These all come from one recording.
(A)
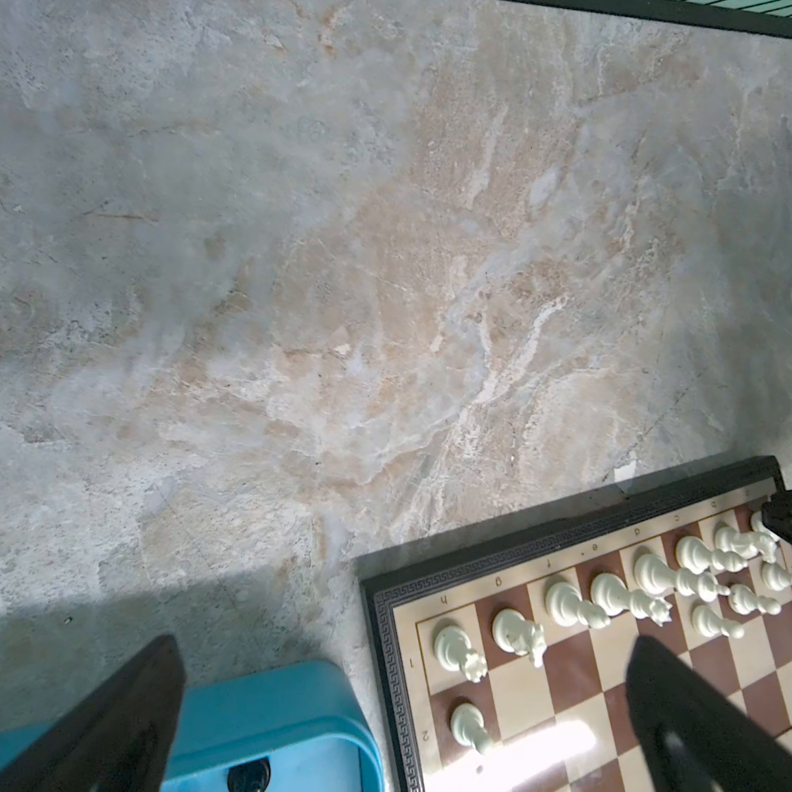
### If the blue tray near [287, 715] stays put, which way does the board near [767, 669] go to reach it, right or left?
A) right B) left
B)

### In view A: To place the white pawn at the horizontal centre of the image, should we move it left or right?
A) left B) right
A)

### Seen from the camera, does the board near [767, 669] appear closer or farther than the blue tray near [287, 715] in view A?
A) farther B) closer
A)

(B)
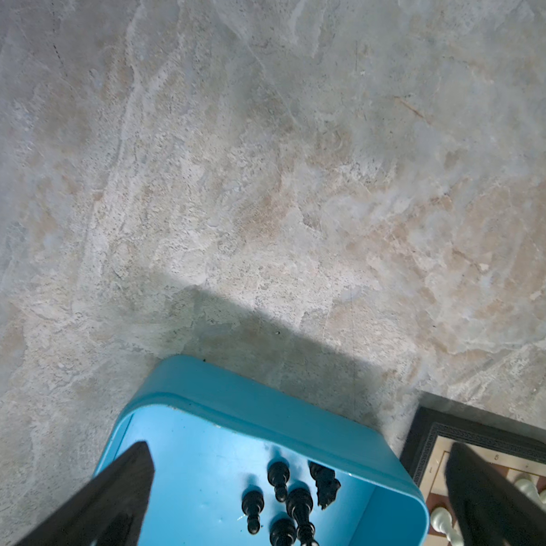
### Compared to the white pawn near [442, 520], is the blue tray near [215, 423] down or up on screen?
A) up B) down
A)

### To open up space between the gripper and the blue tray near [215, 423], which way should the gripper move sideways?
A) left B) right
B)

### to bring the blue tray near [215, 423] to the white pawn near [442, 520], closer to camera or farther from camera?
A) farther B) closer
A)

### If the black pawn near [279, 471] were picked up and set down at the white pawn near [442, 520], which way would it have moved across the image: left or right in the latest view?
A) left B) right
B)

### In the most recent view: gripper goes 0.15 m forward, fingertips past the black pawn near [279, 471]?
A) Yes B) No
A)

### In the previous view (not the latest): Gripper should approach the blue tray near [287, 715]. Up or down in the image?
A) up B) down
B)

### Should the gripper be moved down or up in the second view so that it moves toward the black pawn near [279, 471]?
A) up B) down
B)

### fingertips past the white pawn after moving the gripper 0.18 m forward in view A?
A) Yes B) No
A)

